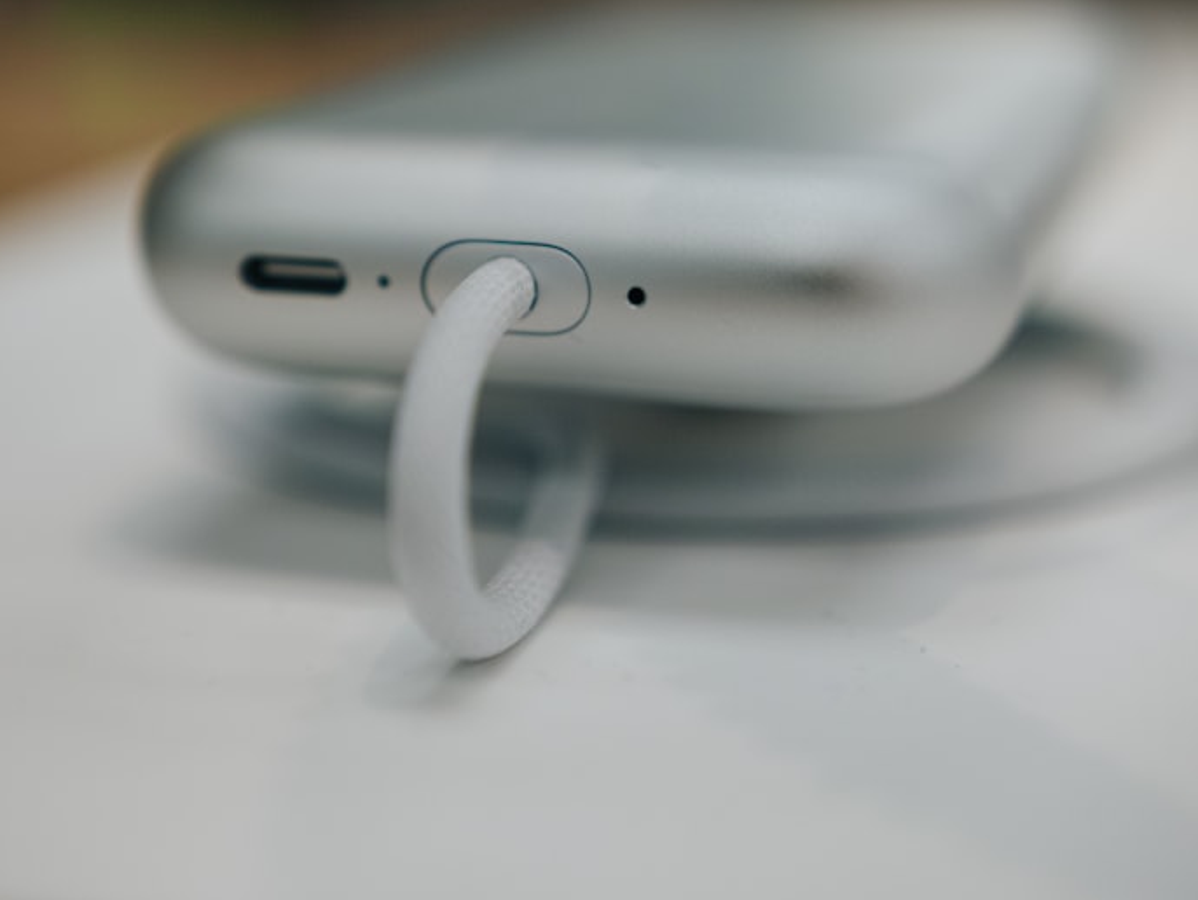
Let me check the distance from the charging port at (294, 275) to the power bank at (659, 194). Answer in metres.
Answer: 0.033
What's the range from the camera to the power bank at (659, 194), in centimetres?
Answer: 18.9
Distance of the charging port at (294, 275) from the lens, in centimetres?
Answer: 19.8
